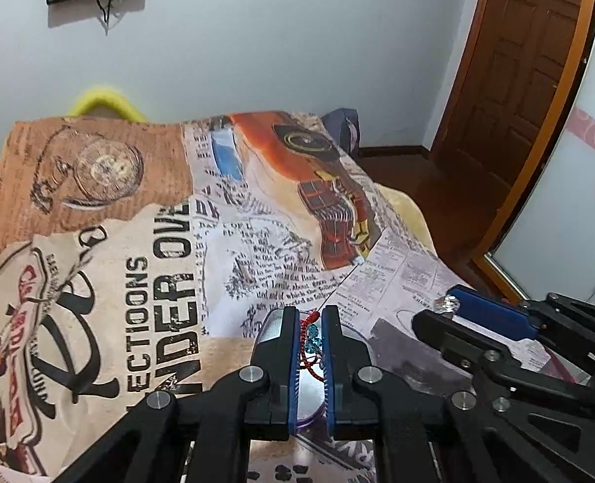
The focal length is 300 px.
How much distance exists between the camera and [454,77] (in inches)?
64.62

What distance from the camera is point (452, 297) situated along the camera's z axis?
0.485 feet

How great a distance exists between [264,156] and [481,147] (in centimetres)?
168.0

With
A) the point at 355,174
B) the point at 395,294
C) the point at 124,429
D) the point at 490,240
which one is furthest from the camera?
the point at 490,240

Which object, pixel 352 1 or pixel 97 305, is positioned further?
pixel 352 1

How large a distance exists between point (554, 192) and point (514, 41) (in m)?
1.109

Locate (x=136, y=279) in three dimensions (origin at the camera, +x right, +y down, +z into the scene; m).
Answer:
(-0.157, 0.037, 0.265)

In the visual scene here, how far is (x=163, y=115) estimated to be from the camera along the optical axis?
1161mm

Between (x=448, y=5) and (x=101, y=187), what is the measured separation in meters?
2.079

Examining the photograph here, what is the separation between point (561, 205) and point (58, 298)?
1356 millimetres

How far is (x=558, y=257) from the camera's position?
848mm

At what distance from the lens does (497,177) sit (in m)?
1.559

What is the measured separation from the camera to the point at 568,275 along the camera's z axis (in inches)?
31.97

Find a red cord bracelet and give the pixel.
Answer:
(303, 333)

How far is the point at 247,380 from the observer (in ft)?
0.249

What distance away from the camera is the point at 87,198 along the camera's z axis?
1.255ft

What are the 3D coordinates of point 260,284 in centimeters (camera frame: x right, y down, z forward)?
(-3.5, 4.1, 28.5)

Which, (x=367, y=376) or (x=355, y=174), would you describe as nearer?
(x=367, y=376)
